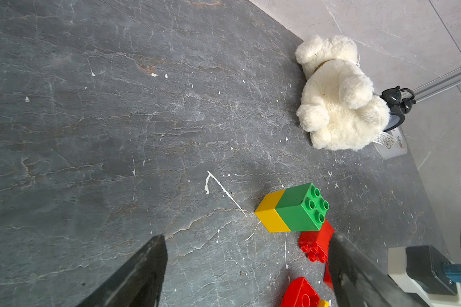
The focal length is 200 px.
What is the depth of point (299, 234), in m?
0.275
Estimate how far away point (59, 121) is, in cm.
17.2
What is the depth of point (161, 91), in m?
0.236
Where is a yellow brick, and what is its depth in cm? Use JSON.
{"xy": [270, 218], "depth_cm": 23.3}
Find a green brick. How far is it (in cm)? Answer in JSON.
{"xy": [303, 207], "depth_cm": 19.2}
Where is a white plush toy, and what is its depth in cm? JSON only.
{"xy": [342, 114], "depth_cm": 34.2}
